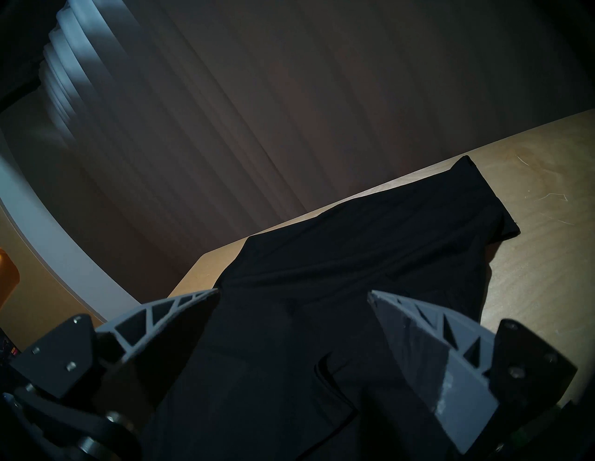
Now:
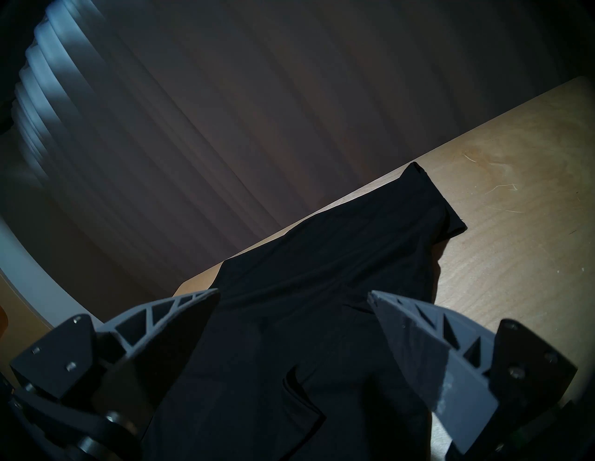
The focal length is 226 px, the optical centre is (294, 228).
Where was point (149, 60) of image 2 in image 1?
[187, 26]
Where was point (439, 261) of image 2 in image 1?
[490, 264]
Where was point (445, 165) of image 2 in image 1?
[497, 164]
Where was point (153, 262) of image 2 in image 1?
[174, 231]
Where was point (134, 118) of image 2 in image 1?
[167, 85]
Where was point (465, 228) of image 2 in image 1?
[518, 232]
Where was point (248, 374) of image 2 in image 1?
[274, 356]
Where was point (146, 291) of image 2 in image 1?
[164, 258]
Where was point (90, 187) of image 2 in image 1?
[117, 151]
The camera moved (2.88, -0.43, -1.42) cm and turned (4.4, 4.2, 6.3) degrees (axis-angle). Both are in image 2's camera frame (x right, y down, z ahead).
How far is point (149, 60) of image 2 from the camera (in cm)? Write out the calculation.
Same point in image 1: (187, 26)
Lens distortion: too large to triangulate
Estimated depth: about 83.7 cm
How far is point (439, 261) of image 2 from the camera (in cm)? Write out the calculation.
Same point in image 1: (490, 264)
Lens distortion: too large to triangulate
Estimated depth: about 20.7 cm
